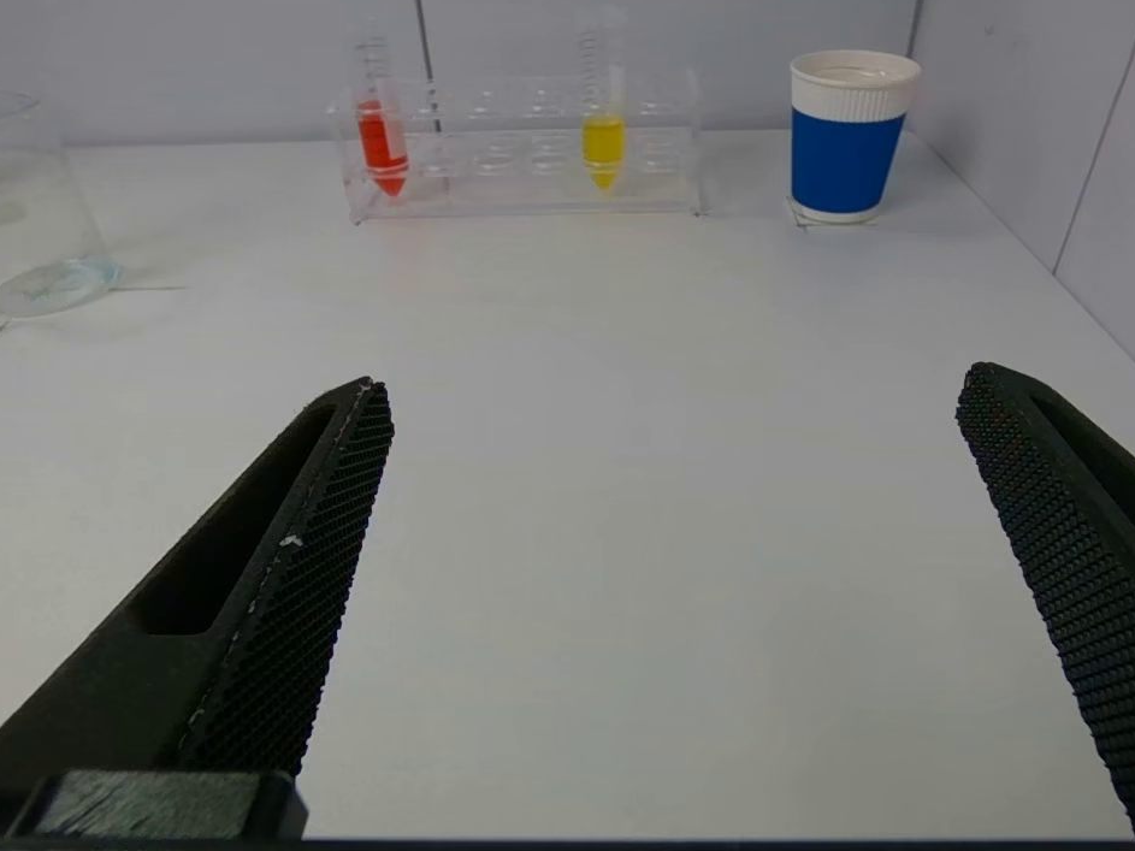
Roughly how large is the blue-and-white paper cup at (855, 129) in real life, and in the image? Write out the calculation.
Actual size: about 10.7 cm
Edges: (855, 51), (855, 222)
Size in pixels = 222 - 51 = 171 px
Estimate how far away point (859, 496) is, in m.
0.308
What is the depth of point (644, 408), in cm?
35.6
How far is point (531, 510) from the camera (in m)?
0.306
